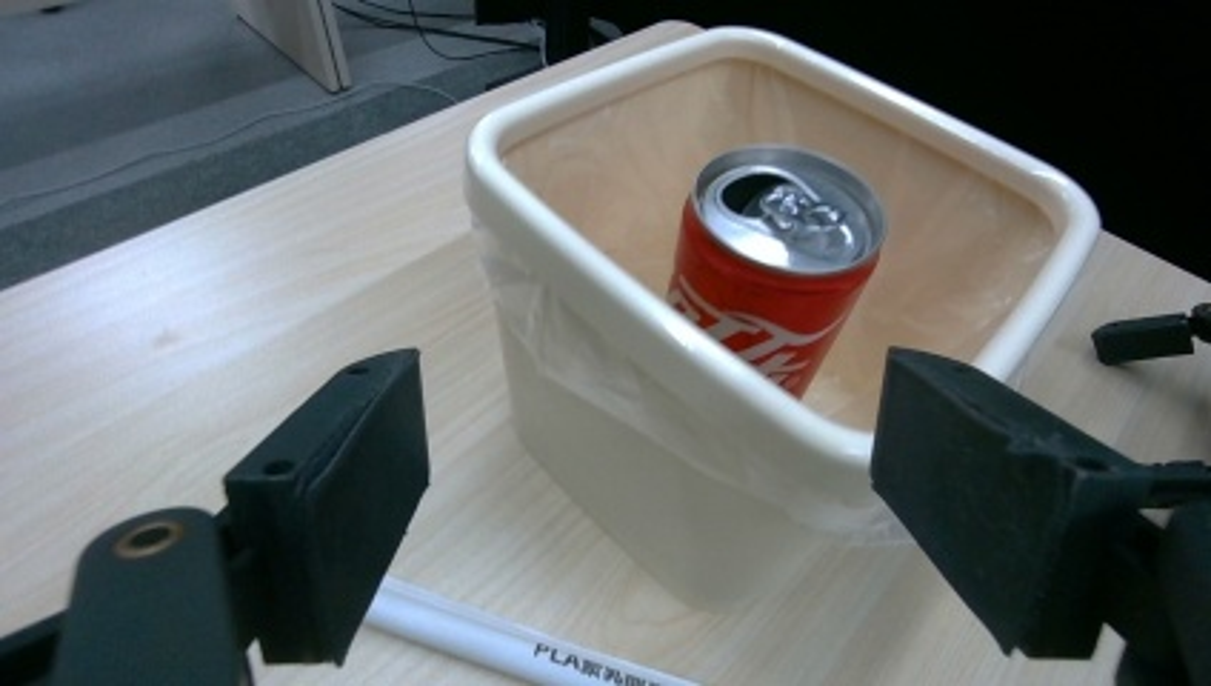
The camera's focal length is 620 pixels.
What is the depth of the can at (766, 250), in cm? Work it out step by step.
Actual size ≈ 5.3 cm
Edges: (685, 206), (855, 300)
Size in the image = sqrt((855 - 685)^2 + (300 - 206)^2) = 194 px
Depth = focal length * actual size / size in the image = 620 * 5.3 / 194 = 16.9 cm
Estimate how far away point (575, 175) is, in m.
0.23
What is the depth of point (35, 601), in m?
0.23
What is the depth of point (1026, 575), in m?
0.07
